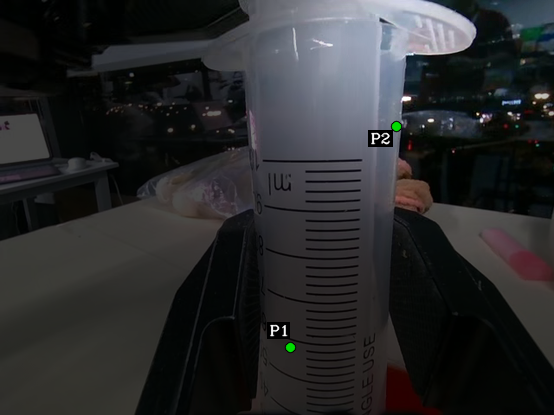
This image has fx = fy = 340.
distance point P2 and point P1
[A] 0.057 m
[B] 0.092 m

A

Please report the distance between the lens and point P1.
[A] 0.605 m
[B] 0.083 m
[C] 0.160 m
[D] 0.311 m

B

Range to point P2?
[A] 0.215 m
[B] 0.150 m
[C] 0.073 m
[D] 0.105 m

C

